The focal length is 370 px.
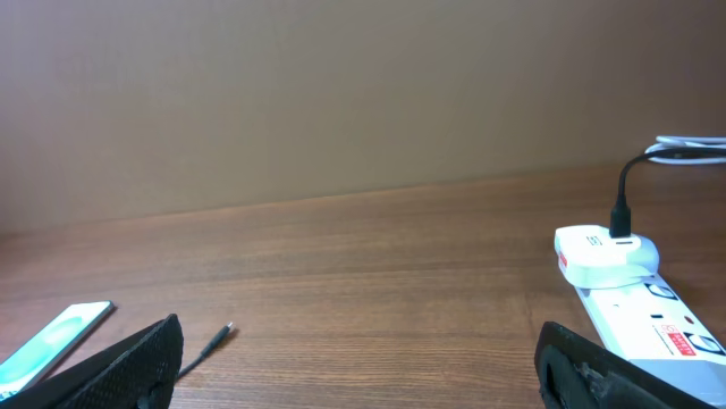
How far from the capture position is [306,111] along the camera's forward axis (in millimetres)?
593

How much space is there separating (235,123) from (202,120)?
0.06 metres

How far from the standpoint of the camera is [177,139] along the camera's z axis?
0.65 meters

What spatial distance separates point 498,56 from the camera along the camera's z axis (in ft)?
1.69

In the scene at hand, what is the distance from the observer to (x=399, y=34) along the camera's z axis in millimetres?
520

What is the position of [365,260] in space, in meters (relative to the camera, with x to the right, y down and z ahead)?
(0.008, 0.071, 0.452)

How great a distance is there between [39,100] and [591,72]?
35.79 inches

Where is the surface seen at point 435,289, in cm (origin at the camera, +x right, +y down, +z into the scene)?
(7.8, 8.9, 38.1)

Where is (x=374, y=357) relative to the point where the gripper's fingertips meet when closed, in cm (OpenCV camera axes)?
(1.3, 9.8, 22.3)

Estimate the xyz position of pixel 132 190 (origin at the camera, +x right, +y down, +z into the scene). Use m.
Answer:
(-0.448, -0.025, 0.720)

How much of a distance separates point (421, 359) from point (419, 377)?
0.69 inches

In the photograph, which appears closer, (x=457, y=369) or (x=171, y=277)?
(x=457, y=369)

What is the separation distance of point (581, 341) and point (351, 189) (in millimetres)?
573

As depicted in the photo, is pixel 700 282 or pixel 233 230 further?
pixel 233 230

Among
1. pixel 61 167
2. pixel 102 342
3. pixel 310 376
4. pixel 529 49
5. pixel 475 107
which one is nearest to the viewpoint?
pixel 310 376

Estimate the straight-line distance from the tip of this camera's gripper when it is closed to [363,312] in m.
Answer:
0.28

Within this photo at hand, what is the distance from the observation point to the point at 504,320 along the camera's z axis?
32.6cm

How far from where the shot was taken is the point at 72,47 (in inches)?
23.58

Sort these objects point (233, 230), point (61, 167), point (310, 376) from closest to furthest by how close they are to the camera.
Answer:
point (310, 376), point (233, 230), point (61, 167)

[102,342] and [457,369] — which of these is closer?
[457,369]

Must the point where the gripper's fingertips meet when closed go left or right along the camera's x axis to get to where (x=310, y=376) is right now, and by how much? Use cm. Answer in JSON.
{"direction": "left", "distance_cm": 4.2}

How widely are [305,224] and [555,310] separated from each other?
0.36 metres

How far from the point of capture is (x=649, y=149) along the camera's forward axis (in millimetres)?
538

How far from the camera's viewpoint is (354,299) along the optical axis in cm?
39.2

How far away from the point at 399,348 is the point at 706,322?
24.2 cm

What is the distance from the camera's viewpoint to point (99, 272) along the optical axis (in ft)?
1.84

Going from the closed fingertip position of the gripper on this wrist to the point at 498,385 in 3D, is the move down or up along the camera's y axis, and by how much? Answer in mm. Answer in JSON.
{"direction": "down", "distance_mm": 101}
